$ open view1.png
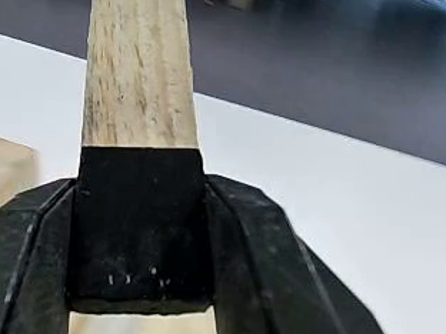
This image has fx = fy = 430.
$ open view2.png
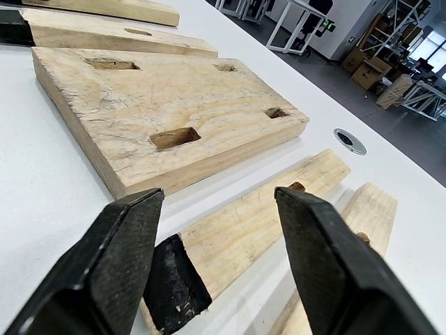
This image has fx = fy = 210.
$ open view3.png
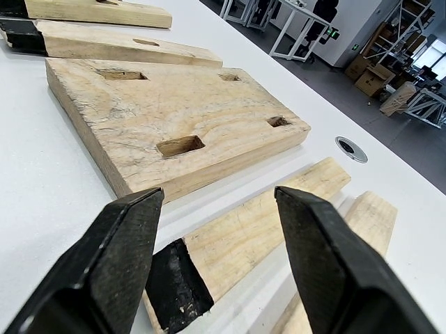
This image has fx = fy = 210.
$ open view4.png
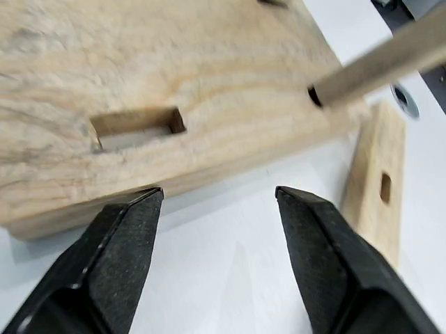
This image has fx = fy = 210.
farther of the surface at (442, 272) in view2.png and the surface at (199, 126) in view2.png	The surface at (442, 272) in view2.png.
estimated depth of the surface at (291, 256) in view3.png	8.6 cm.
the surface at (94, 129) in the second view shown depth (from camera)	12.6 cm.
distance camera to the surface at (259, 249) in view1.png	6.9 cm.
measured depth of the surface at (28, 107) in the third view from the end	15.0 cm.
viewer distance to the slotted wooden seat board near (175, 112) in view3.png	17.6 cm.
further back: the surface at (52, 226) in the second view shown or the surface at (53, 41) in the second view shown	The surface at (53, 41) in the second view shown.
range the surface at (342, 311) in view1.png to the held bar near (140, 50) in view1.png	8.5 cm.
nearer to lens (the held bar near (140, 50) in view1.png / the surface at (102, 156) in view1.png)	The surface at (102, 156) in view1.png.
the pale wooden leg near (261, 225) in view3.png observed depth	14.1 cm.
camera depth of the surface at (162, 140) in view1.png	10.3 cm.
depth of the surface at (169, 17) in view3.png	36.7 cm.
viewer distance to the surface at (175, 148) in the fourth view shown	9.8 cm.
